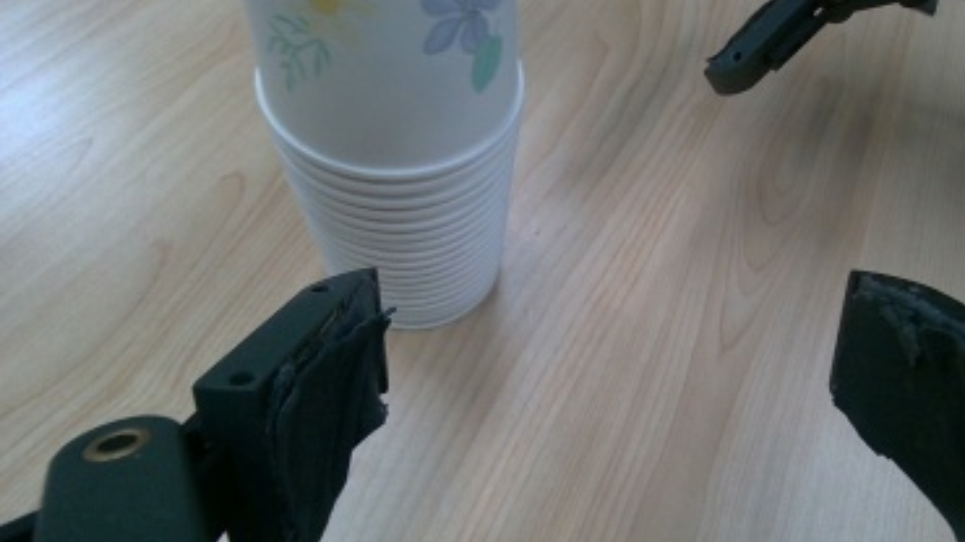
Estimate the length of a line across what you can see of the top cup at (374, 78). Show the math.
Actual size ≈ 6.2 cm
Edge pixels: (259, 78), (517, 78)
Apparent size = 517 - 259 = 258 px
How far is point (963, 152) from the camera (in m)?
0.322
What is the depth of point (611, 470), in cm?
20.9
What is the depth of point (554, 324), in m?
0.234
